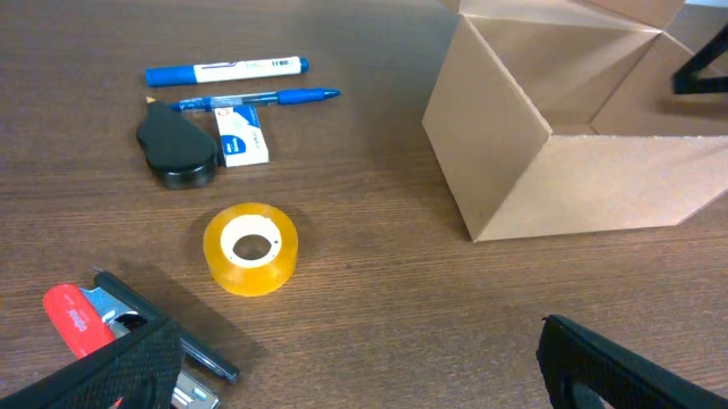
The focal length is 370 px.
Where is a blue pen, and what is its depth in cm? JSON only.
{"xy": [289, 97], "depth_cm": 31.9}
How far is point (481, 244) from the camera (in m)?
0.269
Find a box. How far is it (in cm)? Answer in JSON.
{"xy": [239, 124], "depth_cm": 27.8}
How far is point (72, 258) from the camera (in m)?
0.213
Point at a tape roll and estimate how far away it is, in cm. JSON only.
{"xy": [251, 277], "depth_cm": 20.7}
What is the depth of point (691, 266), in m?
0.290
